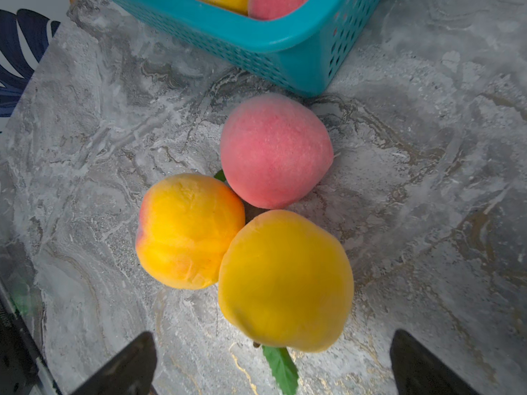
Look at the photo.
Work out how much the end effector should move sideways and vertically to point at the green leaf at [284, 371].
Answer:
4 mm right, 47 mm down
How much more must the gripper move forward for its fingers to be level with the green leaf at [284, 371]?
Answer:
19 mm
